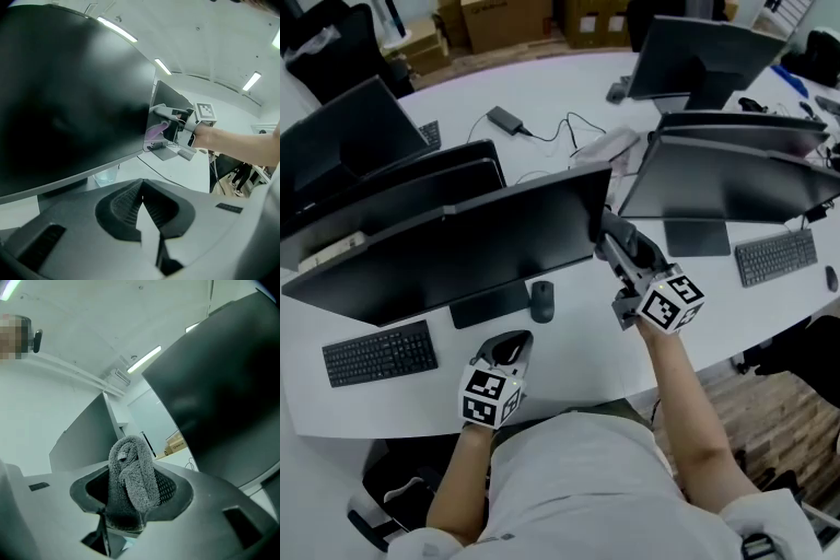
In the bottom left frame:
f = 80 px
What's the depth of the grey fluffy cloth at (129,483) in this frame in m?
0.06 m

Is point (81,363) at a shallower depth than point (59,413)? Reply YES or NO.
NO

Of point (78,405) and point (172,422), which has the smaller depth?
point (78,405)

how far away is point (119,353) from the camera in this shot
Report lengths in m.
2.17 m

